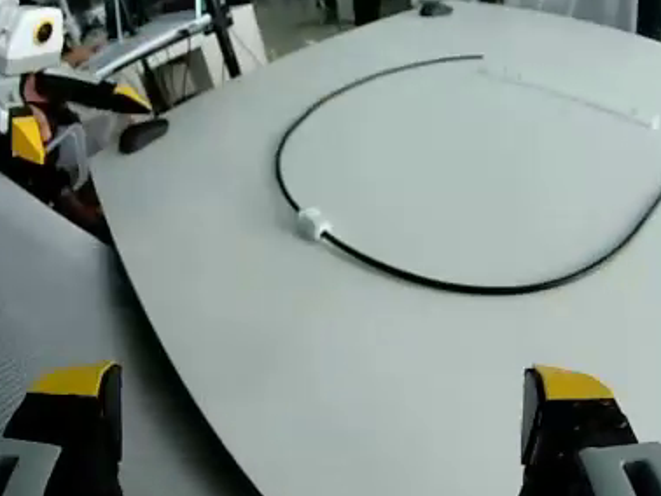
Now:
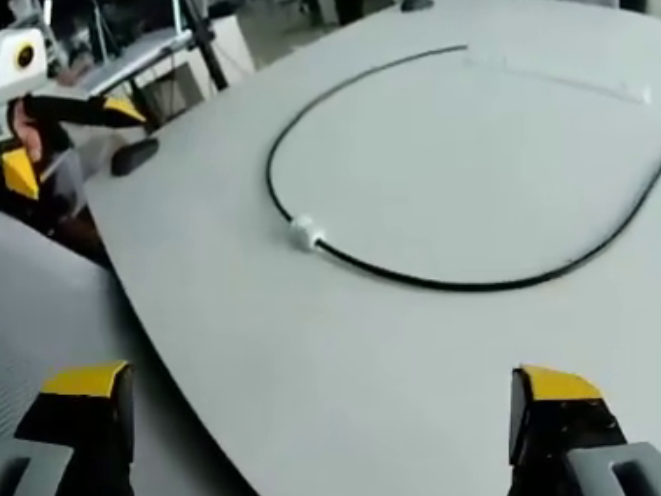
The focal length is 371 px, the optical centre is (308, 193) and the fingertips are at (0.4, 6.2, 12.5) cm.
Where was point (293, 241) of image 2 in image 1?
[299, 231]
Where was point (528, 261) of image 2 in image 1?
[530, 268]
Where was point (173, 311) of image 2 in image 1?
[174, 290]
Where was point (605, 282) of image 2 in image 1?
[605, 294]
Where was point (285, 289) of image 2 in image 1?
[289, 276]
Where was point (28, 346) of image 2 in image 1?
[25, 319]
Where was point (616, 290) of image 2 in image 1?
[615, 303]
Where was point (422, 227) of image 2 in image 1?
[427, 225]
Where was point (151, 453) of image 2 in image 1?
[143, 436]
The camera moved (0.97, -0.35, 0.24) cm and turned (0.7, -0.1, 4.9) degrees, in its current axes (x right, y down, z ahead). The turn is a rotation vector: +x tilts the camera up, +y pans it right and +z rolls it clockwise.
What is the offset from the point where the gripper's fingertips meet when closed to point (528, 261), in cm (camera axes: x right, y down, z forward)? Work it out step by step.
In image 1: (530, 268)
Lens distortion: too large to triangulate
Estimated depth ≈ 23.8 cm
Right of the camera ≈ 16.4 cm
Down from the camera ≈ 5.0 cm
From the fingertips = (right, down, depth) − fingertips = (16.4, 5.0, 23.8) − (0.4, 6.2, 12.5) = (16.0, -1.2, 11.3) cm
If I closed now, would that point be between the fingertips? no
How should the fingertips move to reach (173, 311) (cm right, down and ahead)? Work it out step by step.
In image 1: (174, 290)
Lens distortion: too large to triangulate
Estimated depth ≈ 30.4 cm
Right of the camera ≈ -12.0 cm
Down from the camera ≈ 10.6 cm
From the fingertips = (right, down, depth) − fingertips = (-12.0, 10.6, 30.4) − (0.4, 6.2, 12.5) = (-12.4, 4.4, 17.9) cm
If I closed now, would that point be between the fingertips? no
